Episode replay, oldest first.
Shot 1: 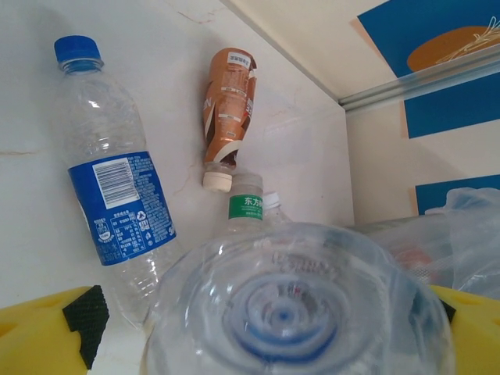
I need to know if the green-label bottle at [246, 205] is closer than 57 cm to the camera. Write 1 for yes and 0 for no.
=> 1
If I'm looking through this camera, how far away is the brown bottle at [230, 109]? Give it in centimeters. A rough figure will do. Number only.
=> 34
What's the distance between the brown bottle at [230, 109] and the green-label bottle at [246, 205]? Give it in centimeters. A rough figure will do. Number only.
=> 11
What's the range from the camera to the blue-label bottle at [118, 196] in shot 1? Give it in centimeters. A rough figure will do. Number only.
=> 22
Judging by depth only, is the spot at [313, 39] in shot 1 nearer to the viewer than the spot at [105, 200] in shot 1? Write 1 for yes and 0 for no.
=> 0
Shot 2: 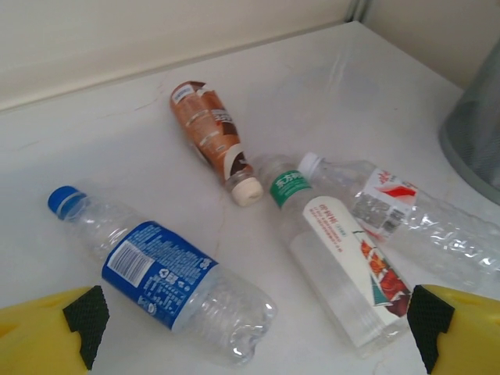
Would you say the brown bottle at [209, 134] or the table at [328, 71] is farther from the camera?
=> table
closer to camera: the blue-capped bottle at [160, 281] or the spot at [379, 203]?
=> blue-capped bottle at [160, 281]
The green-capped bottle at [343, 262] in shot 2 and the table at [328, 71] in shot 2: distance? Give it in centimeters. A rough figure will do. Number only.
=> 39
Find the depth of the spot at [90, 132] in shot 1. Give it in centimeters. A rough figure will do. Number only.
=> 22
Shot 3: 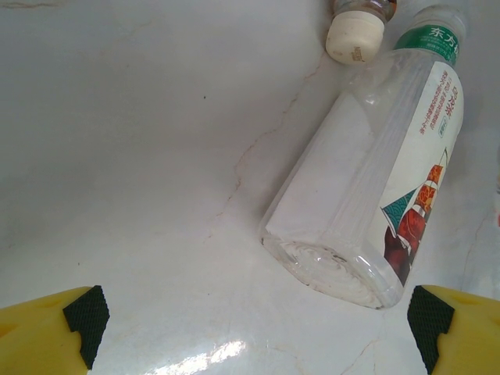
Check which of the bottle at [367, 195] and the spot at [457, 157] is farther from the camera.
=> spot at [457, 157]
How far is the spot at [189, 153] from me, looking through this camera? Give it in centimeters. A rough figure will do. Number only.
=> 15
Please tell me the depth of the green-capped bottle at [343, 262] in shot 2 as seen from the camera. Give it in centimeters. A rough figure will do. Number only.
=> 25
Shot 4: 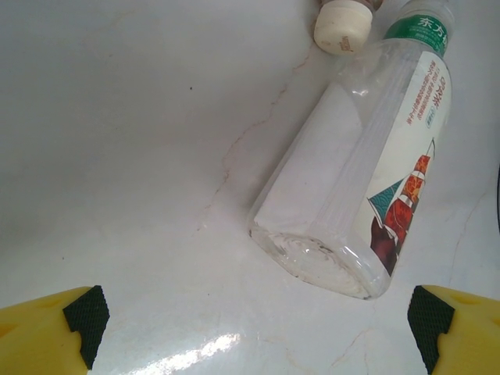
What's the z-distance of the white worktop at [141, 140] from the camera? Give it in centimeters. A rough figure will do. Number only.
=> 14
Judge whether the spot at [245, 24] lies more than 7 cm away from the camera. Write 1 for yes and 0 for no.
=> 1
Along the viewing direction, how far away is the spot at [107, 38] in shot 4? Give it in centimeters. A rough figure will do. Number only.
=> 13
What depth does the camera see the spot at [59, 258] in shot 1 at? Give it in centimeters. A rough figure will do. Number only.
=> 23
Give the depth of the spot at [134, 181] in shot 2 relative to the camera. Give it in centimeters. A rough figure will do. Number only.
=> 35
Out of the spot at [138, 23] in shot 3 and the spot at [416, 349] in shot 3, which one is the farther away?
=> spot at [416, 349] in shot 3
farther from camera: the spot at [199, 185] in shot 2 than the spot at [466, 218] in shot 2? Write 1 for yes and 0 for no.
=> 1
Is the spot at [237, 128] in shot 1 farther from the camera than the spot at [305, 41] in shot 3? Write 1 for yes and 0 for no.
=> 1
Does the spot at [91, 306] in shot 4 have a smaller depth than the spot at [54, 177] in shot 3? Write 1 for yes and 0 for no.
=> 1
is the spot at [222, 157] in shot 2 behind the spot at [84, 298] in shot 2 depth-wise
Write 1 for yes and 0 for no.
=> 1
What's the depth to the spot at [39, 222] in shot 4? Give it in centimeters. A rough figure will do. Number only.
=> 11
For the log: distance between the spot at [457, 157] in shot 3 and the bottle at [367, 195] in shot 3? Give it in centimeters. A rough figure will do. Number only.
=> 23
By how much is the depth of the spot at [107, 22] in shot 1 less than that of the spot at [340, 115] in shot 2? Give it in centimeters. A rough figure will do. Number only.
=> 17
